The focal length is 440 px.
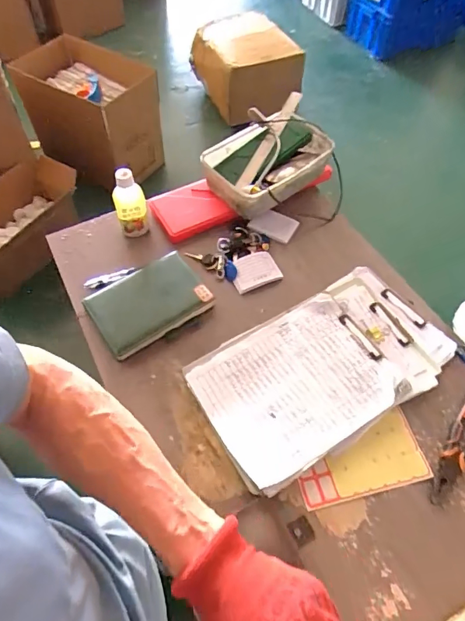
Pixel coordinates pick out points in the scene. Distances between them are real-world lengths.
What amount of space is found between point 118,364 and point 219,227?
353 mm

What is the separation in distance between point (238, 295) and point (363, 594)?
49.0 cm

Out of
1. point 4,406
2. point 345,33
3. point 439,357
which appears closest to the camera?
point 4,406

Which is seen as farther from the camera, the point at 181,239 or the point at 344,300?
the point at 181,239

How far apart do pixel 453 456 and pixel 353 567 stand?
8.42 inches

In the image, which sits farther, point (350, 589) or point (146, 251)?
point (146, 251)

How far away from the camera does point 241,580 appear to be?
0.33 meters

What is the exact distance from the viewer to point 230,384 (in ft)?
2.35

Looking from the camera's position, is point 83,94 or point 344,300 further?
point 83,94

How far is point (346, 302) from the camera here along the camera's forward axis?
0.78 meters

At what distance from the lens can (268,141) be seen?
896mm

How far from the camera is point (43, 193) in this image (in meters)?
1.62

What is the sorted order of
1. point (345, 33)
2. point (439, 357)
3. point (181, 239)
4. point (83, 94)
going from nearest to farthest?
point (439, 357)
point (181, 239)
point (83, 94)
point (345, 33)

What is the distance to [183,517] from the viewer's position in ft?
1.17

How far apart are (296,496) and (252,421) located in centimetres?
12.0

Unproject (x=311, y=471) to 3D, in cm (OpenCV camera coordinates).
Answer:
(11.7, 23.8, 67.5)

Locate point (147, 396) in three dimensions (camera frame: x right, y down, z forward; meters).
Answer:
(-0.144, 0.142, 0.739)

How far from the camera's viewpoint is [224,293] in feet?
2.78

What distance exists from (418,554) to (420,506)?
0.06 meters

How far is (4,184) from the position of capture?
1579mm

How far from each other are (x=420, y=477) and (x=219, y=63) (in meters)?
1.68

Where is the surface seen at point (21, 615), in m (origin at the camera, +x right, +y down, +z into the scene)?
(-0.110, 0.158, 0.235)

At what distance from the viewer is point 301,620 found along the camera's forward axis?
297mm
